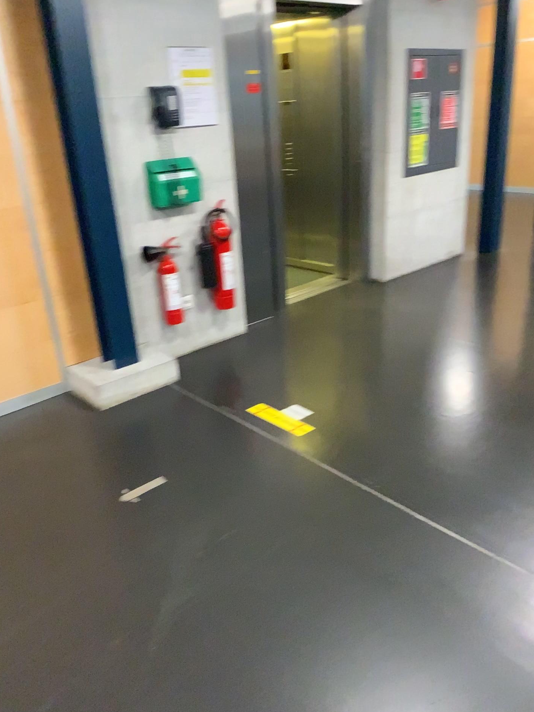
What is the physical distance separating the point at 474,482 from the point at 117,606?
4.74 feet

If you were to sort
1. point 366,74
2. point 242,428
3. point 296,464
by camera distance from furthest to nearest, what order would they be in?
1. point 366,74
2. point 242,428
3. point 296,464

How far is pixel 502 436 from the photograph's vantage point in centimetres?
276

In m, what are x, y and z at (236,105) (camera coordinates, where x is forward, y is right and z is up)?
(3.86, -0.20, 1.62)

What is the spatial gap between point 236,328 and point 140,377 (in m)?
1.01

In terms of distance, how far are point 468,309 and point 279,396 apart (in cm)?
185

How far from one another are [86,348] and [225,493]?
4.64 feet

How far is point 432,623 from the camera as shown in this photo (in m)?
1.81

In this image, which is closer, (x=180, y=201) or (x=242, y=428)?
(x=242, y=428)

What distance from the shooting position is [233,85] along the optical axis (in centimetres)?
381

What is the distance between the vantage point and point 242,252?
419 cm

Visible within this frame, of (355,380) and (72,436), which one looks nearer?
(72,436)

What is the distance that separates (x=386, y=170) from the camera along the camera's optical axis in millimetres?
4879

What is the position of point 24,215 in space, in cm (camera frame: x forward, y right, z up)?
(310, -126, 73)

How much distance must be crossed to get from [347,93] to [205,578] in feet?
13.5

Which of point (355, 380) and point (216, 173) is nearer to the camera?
point (355, 380)

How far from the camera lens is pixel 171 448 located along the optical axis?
2.85 metres

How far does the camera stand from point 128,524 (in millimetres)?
2336

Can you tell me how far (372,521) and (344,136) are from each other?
3603 millimetres

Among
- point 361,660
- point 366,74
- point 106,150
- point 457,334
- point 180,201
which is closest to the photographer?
point 361,660

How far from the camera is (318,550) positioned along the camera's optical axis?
214 cm

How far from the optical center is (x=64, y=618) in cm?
192

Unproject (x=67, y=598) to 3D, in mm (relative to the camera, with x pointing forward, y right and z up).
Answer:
(1998, -661, -800)
